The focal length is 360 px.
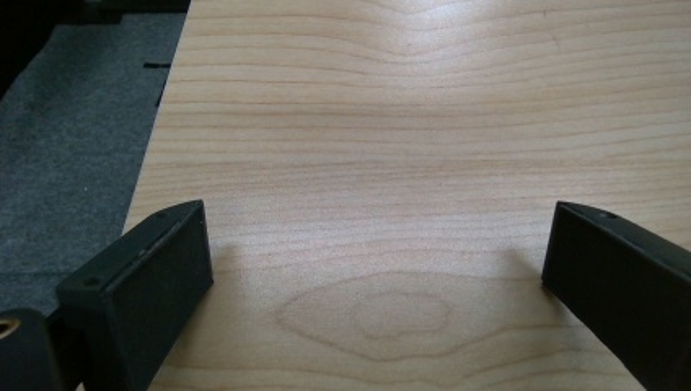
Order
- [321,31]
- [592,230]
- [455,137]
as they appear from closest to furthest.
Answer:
[592,230] < [455,137] < [321,31]

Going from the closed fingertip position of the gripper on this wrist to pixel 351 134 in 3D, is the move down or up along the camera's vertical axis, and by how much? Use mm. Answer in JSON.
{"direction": "up", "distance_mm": 28}

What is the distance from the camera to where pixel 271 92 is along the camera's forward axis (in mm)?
127

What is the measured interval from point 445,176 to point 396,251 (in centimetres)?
3.0

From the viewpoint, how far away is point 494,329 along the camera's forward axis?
0.300 ft

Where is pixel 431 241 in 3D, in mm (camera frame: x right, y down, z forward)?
(25, 13, 102)

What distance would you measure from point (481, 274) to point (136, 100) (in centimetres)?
108.5

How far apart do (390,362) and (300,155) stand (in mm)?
66

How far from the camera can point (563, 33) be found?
0.463ft

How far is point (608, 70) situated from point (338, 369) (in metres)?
0.14

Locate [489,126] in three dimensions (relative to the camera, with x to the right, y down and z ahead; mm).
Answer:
(49, -24, 121)

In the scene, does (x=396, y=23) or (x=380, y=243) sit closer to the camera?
(x=380, y=243)

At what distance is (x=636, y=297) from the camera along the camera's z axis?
6.3 cm

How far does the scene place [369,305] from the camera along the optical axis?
9.4cm

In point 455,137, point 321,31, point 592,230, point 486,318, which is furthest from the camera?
point 321,31

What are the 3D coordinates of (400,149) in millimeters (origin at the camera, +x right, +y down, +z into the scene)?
(18, -15, 116)

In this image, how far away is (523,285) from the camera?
0.10 m

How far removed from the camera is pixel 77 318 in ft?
0.17

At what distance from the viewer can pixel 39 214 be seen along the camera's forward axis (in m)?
0.81

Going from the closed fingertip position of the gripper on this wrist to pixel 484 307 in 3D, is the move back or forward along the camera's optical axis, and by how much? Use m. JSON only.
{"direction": "back", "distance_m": 0.020}

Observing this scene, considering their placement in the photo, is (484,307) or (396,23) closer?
(484,307)

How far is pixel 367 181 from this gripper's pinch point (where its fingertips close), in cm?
1.2

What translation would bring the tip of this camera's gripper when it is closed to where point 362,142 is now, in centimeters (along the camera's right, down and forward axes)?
(-0.4, -2.5, 0.4)

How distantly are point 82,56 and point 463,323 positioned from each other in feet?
4.29

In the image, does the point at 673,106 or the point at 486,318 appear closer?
the point at 486,318

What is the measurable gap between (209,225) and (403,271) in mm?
57

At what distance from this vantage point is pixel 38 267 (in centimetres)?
75.6
